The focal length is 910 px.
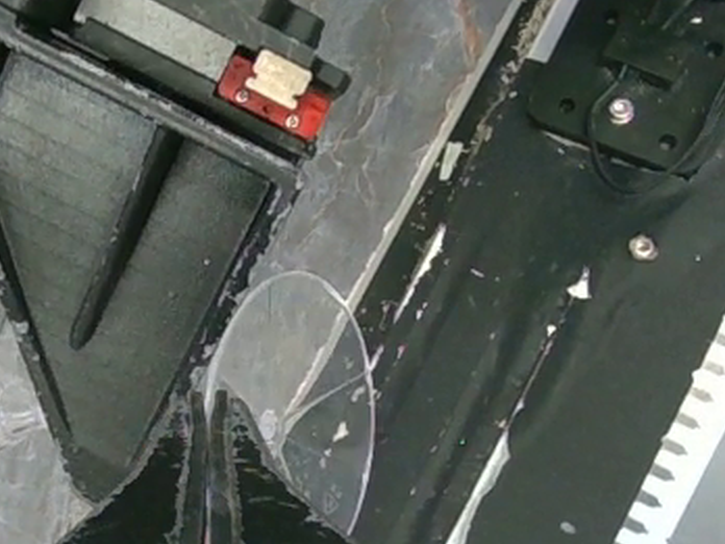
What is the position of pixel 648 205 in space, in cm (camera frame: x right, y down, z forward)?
(10.8, -2.5, 37.1)

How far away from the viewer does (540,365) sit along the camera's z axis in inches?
14.40

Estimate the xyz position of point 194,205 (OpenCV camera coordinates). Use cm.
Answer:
(-3.0, -1.2, 15.8)

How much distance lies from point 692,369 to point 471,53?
0.513 feet

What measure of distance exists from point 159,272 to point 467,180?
0.801 feet

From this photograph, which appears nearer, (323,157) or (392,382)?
(392,382)

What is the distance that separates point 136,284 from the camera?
16.1 cm

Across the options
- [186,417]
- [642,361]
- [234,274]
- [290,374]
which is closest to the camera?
[186,417]

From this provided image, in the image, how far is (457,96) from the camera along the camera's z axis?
1.300 feet

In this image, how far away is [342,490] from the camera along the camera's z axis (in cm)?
36.9

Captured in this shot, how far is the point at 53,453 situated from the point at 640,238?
265 mm

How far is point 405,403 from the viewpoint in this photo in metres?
0.372

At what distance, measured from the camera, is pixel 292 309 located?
0.389 metres

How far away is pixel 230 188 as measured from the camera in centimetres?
15.6

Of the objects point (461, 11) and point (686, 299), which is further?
point (461, 11)

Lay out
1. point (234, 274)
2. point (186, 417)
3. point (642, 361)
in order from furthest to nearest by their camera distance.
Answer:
1. point (642, 361)
2. point (234, 274)
3. point (186, 417)

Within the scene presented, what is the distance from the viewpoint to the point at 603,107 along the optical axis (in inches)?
14.78

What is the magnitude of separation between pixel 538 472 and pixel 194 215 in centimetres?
23.8

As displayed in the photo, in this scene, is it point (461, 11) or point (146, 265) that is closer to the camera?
point (146, 265)

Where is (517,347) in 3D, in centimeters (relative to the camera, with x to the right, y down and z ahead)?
(5.9, 3.0, 37.0)

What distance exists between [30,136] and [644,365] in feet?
0.878

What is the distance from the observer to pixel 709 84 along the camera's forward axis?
370 mm

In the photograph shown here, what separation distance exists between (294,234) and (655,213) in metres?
0.144
